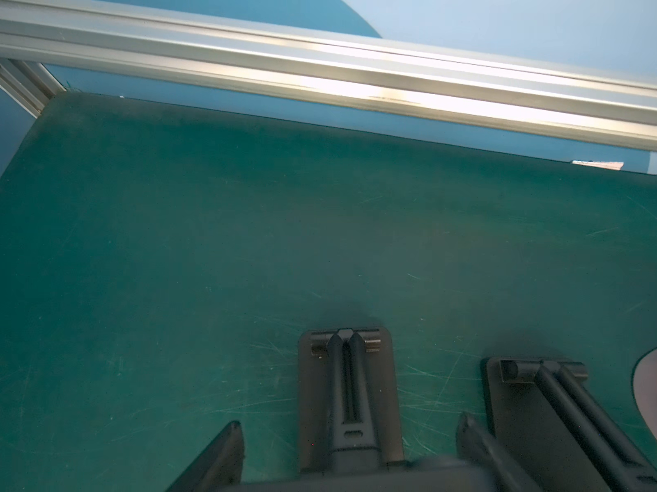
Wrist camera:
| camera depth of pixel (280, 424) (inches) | 7.3 |
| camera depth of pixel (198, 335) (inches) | 8.4 |
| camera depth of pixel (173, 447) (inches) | 7.2 |
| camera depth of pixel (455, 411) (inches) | 7.2 |
